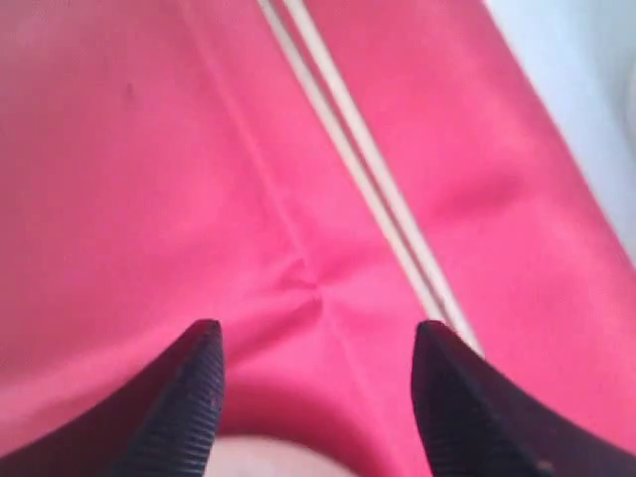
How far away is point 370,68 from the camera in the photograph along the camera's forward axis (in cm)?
21.4

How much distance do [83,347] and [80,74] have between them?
0.124 m

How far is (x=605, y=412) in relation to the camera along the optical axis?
0.200 metres

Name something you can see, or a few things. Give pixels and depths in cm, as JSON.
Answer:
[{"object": "chopsticks", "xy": [358, 160], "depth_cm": 21.4}]

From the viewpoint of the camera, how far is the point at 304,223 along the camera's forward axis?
0.215 m

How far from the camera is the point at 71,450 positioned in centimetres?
6.5

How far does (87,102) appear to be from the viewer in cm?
22.4

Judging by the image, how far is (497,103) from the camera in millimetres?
207

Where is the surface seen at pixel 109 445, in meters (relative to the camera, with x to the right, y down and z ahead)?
(-0.028, 0.031, 0.067)

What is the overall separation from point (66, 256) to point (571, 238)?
0.718 feet

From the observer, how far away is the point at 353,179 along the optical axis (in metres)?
0.214

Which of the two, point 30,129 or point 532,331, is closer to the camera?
point 532,331

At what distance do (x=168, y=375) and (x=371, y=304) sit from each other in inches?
5.23

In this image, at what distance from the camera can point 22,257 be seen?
22.5 centimetres

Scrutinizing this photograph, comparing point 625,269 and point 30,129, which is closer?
point 625,269

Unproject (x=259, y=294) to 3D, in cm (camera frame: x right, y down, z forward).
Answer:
(-2.5, 3.3, 21.5)

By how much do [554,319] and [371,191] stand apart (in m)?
0.092
